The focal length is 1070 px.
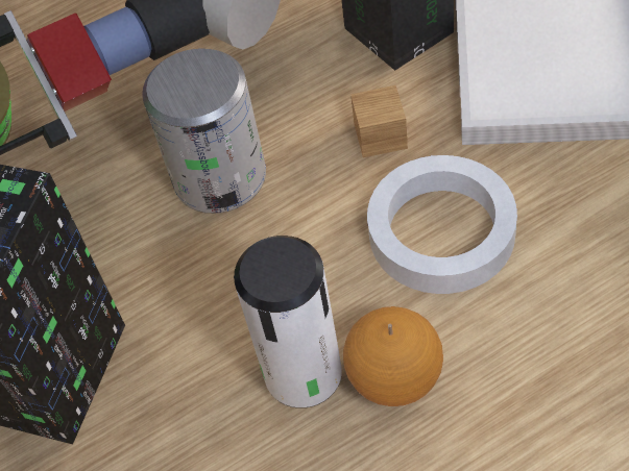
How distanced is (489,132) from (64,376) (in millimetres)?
364

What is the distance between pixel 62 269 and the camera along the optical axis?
657 millimetres

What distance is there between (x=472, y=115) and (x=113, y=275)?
0.305 m

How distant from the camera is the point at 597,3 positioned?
896mm

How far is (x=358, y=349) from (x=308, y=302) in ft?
0.260

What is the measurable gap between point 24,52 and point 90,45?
0.049m

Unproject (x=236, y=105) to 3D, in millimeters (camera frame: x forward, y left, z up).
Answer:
(736, 54, 90)

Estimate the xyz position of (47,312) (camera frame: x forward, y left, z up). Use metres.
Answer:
(0.648, 0.163, -0.047)

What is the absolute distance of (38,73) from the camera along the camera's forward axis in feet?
2.564

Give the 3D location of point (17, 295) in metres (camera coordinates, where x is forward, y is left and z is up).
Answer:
(0.609, 0.171, -0.035)

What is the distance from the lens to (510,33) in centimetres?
88.7

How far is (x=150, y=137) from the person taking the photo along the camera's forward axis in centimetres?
86.8

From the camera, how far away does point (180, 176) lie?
30.84 inches

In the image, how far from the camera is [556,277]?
2.471 ft

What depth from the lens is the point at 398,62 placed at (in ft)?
2.872

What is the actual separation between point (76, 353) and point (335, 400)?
17.4 centimetres

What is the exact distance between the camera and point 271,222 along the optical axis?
0.806 metres
